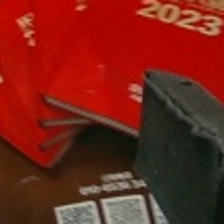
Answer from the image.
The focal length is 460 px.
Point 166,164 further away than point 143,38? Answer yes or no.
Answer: no
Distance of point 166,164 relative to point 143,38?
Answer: It comes to 7.7 cm.
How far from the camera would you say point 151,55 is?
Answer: 16.3 cm, roughly.
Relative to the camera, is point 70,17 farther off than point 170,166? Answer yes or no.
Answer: yes
